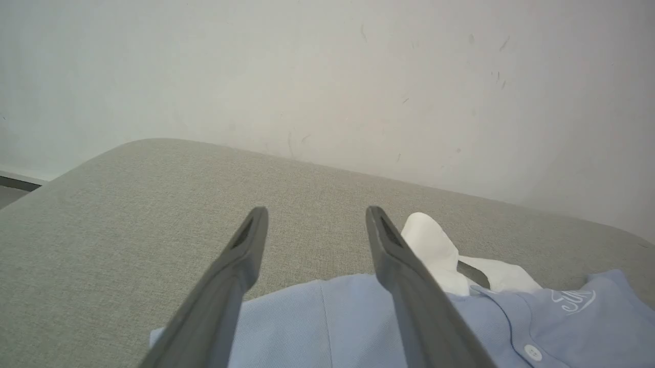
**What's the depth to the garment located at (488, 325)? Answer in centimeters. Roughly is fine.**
I'd estimate 19cm.

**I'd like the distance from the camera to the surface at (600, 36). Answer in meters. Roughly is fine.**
Maybe 0.43m.

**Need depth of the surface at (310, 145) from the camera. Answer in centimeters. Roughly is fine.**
Close to 61cm.

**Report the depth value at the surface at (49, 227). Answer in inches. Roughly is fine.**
That's 10in.

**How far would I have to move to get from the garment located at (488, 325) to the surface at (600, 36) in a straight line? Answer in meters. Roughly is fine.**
Approximately 0.59m.

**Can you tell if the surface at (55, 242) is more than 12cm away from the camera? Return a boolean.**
true

